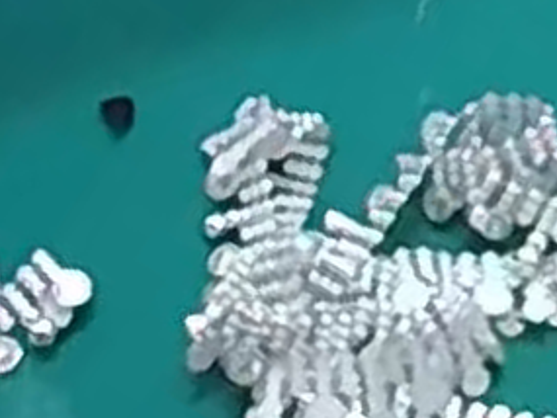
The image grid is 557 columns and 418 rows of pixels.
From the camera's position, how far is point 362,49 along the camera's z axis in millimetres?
433

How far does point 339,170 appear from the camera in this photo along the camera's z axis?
0.407m

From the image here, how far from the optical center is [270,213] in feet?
1.293

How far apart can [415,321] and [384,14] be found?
10.4cm

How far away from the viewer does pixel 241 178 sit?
400 millimetres

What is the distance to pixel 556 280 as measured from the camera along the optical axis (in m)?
0.383

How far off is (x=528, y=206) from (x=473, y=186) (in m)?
0.015

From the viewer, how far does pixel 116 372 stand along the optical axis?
38.1 cm

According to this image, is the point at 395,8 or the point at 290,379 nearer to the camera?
the point at 290,379

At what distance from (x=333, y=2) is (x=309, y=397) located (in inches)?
5.09

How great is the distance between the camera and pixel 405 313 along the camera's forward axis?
0.378 m

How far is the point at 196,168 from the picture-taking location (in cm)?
41.2

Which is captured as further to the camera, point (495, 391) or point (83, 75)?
point (83, 75)

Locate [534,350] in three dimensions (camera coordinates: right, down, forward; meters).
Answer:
(0.063, 0.035, 0.376)

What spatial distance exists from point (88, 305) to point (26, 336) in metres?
0.017

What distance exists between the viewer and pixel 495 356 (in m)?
0.375

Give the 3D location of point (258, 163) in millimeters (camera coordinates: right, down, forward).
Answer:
(-5, -12, 400)

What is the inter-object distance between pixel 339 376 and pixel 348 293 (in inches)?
0.85

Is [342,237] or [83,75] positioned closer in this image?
[342,237]

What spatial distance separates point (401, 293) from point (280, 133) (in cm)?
5.4

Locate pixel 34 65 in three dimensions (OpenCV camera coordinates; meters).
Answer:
(-0.068, -0.040, 0.432)
